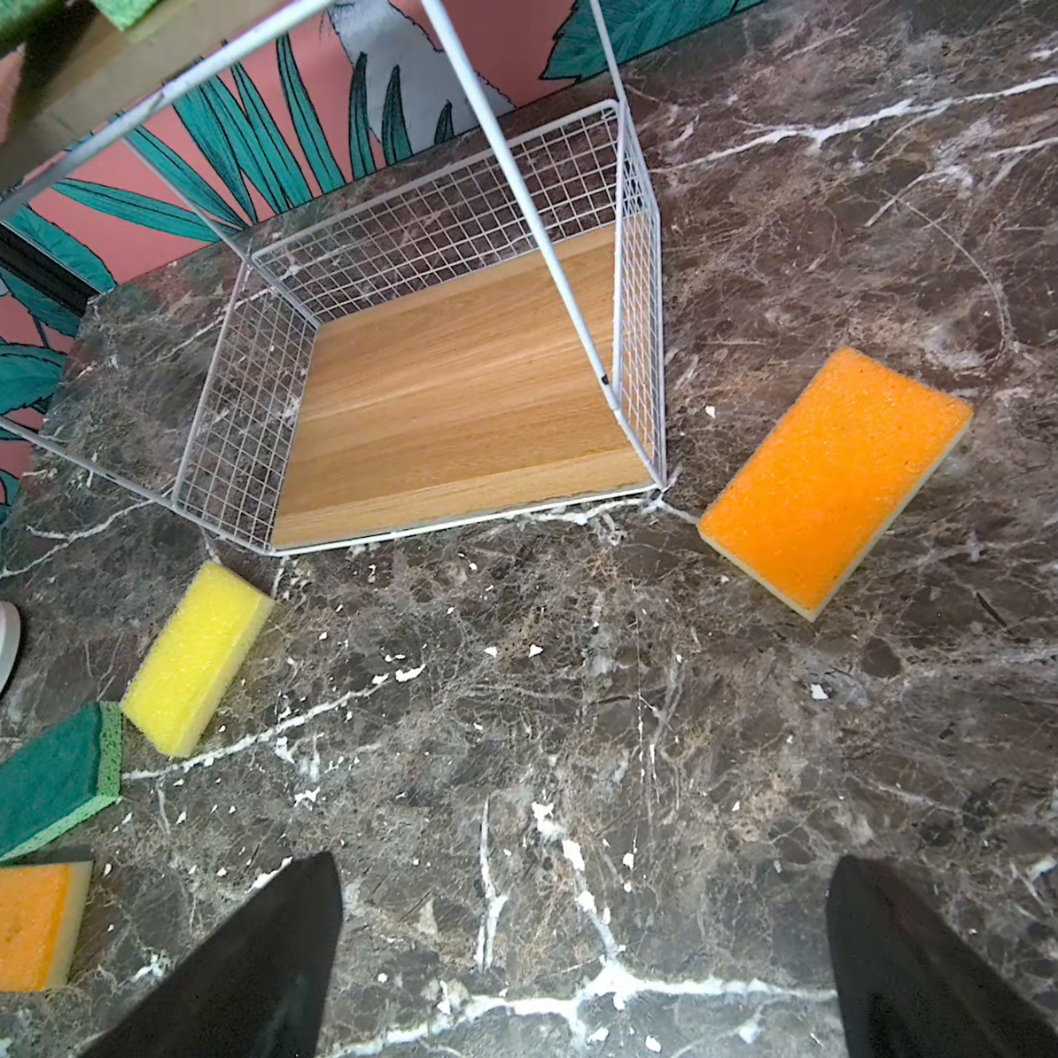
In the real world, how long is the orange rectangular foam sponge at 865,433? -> 11.7 cm
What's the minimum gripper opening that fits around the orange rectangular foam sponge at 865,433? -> 7.0 cm
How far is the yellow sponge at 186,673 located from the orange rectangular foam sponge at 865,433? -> 44.9 cm
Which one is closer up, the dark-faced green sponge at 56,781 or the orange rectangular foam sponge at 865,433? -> the orange rectangular foam sponge
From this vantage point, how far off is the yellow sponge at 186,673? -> 41.4 cm
